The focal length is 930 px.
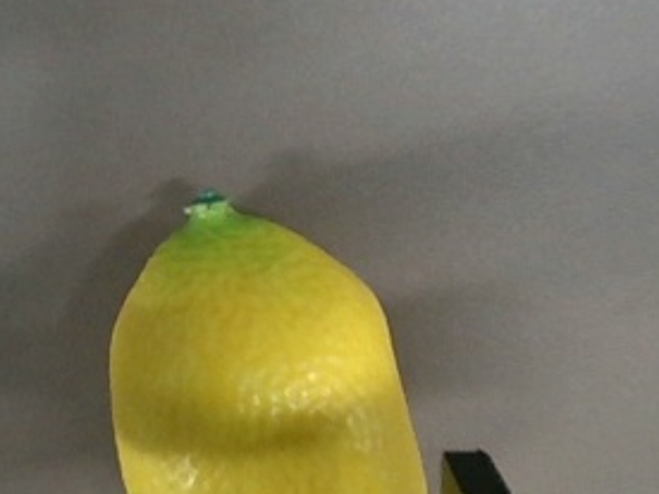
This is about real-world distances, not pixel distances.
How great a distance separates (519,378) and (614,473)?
1.46 inches

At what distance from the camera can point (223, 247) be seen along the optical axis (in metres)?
0.19

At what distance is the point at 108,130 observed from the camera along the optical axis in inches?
7.89

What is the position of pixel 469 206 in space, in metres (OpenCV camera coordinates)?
(0.031, -0.010, 0.215)

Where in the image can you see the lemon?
(266, 425)

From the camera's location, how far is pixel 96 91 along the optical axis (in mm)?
197

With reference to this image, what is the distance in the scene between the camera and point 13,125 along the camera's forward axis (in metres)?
0.20

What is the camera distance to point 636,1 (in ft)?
0.66

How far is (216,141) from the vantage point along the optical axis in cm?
20.4

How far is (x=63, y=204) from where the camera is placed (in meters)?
0.21

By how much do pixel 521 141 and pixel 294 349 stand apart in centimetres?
7.6

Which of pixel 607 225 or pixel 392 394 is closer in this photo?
pixel 392 394

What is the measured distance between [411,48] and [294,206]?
0.144 feet

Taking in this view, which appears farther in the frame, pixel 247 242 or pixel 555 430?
pixel 555 430

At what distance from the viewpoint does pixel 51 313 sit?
21.5cm

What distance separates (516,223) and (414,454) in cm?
6.1

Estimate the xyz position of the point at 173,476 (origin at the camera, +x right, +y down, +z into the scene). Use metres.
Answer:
(-0.028, 0.041, 0.170)

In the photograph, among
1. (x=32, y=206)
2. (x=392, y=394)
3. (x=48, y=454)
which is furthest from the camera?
(x=48, y=454)
